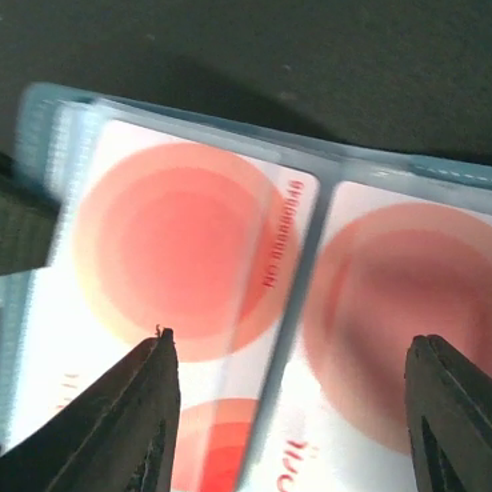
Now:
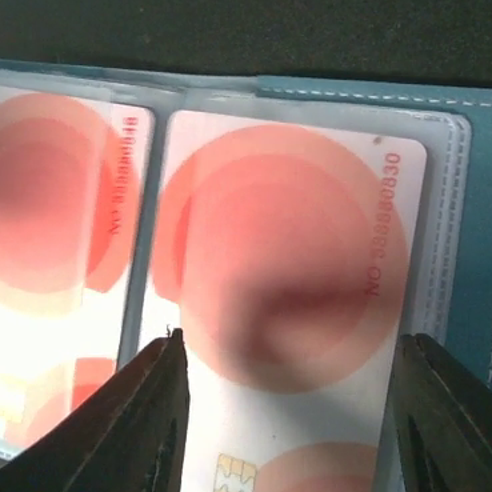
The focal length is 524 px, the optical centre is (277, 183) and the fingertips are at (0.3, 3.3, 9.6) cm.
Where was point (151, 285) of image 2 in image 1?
[299, 338]
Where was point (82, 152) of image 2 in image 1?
[243, 208]
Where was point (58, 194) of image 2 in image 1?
[213, 243]
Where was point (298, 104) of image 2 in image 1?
[456, 187]
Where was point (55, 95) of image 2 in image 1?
[212, 146]
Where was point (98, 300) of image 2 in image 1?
[244, 348]
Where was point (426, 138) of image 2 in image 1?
out of view
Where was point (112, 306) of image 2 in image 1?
[258, 354]
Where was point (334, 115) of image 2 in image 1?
[491, 202]
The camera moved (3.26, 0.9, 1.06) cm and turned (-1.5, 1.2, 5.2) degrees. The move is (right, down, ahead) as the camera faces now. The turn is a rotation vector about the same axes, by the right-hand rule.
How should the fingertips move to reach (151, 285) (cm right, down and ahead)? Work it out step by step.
Match in image 1: (299, 338)
Lens distortion: small
With the camera's turn undone = (299, 338) rotated by (1.5, -1.2, -5.2) degrees = (301, 321)
Shift in x = 301 - 151 = 150 px
Pixels from centre = 301 - 277 = 24 px
Depth = (focal length * move right - pixels from centre * move ahead) / shift = (524 * 3.26 - 24 * 1.06) / 150 = (1708.24 - 25.44) / 150 = 1682.8 / 150 = 11.2 cm
Right of the camera = (x - centre x) * depth / focal length = (151 - 277) * 11.2 / 524 = -2.7 cm
Down from the camera = (y - centre y) * depth / focal length = (285 - 183) * 11.2 / 524 = 2.2 cm
Offset = (right, down, depth) - fingertips = (-2.7, 2.2, 11.2) - (0.3, 3.3, 9.6) = (-3.0, -1.1, 1.6) cm
Between the fingers? no
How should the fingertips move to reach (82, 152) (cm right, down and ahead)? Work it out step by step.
Match in image 1: (243, 208)
Lens distortion: small
With the camera's turn undone = (243, 208) rotated by (1.5, -1.2, -5.2) degrees = (234, 198)
Shift in x = 234 - 82 = 152 px
Pixels from centre = 234 - 277 = -43 px
Depth = (focal length * move right - pixels from centre * move ahead) / shift = (524 * 3.26 - (-43) * 1.06) / 152 = (1708.24 - (-45.58)) / 152 = 1753.82 / 152 = 11.5 cm
Right of the camera = (x - centre x) * depth / focal length = (82 - 277) * 11.5 / 524 = -4.3 cm
Down from the camera = (y - centre y) * depth / focal length = (152 - 183) * 11.5 / 524 = -0.7 cm
Offset = (right, down, depth) - fingertips = (-4.3, -0.7, 11.5) - (0.3, 3.3, 9.6) = (-4.6, -4.0, 1.9) cm
Between the fingers? no
